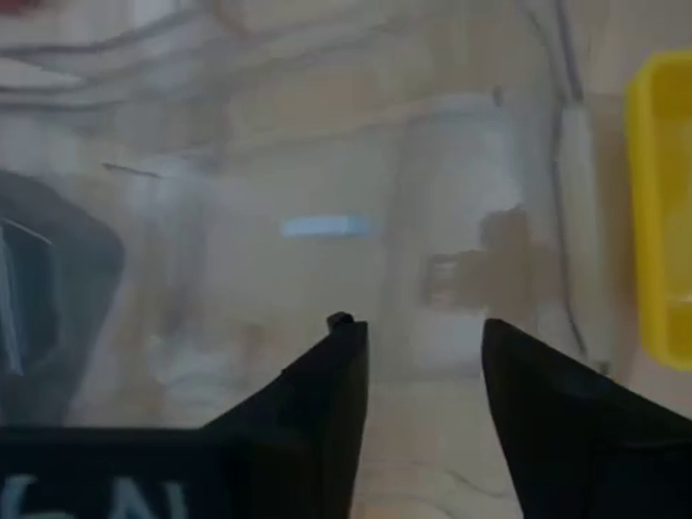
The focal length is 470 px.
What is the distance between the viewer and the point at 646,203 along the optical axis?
0.556 feet

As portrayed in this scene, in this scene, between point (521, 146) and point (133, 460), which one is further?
point (521, 146)

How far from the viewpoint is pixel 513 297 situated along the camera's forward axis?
0.249 m

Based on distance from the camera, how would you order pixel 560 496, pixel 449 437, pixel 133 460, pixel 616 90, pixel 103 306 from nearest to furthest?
pixel 133 460
pixel 560 496
pixel 616 90
pixel 449 437
pixel 103 306

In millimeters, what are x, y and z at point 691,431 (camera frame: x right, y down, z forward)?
(45, 23, 56)

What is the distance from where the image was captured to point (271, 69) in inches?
11.37

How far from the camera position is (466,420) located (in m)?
0.262

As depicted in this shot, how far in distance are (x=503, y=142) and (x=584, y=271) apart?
82mm

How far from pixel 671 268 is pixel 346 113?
0.637ft

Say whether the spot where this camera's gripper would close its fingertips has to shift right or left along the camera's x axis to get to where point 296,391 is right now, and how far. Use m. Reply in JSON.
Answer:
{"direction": "left", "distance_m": 0.028}

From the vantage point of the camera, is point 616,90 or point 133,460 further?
point 616,90

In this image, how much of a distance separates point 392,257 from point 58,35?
0.280 m

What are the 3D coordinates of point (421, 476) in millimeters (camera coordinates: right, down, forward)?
(45, 129, 272)

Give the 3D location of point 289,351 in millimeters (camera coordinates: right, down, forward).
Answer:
(-35, 57, 296)

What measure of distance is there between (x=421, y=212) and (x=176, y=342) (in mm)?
185

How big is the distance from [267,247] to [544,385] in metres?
0.240

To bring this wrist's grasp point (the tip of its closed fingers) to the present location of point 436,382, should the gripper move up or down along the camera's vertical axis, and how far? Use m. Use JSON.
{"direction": "down", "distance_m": 0.052}

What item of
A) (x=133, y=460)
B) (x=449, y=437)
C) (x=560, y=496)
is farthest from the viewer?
(x=449, y=437)

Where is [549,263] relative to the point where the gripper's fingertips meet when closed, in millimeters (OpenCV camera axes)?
(89, -18, 134)

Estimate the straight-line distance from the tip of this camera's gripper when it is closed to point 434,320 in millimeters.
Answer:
161

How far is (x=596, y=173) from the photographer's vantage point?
0.232m

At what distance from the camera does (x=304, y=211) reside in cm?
28.7

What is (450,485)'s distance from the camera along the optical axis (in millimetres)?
267

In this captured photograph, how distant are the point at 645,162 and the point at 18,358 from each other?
0.422 meters

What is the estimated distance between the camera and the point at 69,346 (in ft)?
1.146

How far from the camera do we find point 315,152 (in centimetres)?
28.3

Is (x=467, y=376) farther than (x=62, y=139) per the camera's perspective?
No
